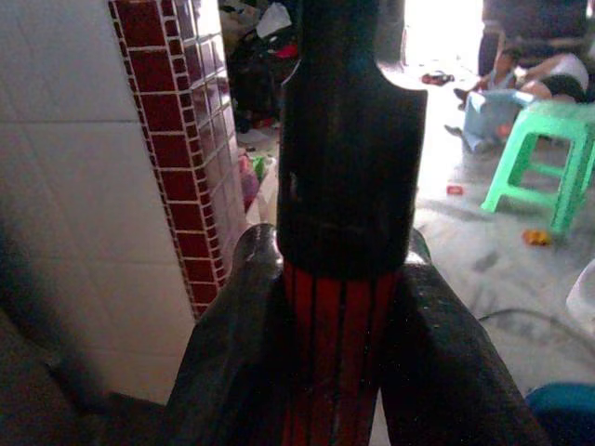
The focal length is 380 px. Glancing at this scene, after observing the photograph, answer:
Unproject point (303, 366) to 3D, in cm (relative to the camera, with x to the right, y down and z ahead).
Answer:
(0.1, 2.8, 7.2)

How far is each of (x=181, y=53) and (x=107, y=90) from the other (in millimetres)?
107

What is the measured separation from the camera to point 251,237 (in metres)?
0.086

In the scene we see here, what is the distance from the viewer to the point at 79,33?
1.384ft

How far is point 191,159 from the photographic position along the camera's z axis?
49.0cm

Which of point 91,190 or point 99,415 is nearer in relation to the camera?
point 91,190

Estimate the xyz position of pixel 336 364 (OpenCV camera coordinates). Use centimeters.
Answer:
(0.7, 2.6, 6.9)

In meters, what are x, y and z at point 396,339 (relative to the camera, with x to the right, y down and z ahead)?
(0.017, 0.021, 0.067)

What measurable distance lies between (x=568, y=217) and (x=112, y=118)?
1533 mm

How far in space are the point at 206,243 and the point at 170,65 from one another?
25.0 centimetres

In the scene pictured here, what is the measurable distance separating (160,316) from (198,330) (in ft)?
2.224

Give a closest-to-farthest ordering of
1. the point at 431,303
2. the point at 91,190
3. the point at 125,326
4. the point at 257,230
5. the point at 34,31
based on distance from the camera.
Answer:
1. the point at 431,303
2. the point at 257,230
3. the point at 34,31
4. the point at 91,190
5. the point at 125,326

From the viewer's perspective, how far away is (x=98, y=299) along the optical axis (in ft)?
2.233

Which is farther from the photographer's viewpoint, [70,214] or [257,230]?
[70,214]

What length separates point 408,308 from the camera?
0.210 ft

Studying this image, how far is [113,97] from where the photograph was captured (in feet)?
1.503

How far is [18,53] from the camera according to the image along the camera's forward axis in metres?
0.445

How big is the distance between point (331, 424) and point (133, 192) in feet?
1.716

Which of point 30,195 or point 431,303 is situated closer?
point 431,303

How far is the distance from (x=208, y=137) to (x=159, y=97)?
0.283 feet

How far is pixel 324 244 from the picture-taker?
59mm

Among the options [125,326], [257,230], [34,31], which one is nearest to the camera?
[257,230]

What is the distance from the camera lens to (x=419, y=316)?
0.199 ft
